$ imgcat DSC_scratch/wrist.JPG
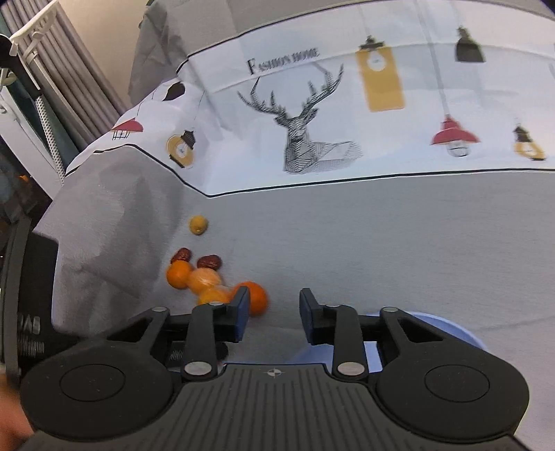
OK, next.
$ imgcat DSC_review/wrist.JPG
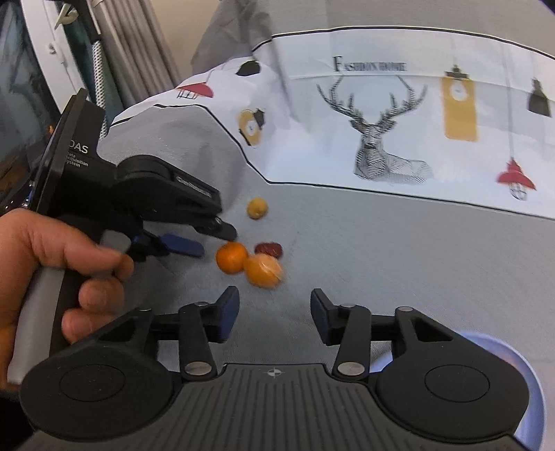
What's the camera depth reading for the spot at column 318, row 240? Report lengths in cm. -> 30.9 cm
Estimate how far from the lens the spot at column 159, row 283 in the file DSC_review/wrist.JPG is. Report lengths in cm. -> 29.6 cm
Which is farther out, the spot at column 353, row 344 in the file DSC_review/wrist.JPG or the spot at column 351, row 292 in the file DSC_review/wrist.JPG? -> the spot at column 351, row 292 in the file DSC_review/wrist.JPG
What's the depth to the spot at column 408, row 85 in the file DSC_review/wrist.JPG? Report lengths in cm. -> 34.5 cm
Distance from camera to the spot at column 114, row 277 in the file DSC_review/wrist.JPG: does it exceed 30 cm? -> no
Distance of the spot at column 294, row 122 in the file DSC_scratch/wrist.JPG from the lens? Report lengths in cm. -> 42.0 cm
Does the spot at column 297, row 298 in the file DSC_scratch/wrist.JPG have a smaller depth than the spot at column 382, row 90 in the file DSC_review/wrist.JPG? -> yes
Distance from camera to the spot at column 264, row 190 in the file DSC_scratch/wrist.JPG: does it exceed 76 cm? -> no
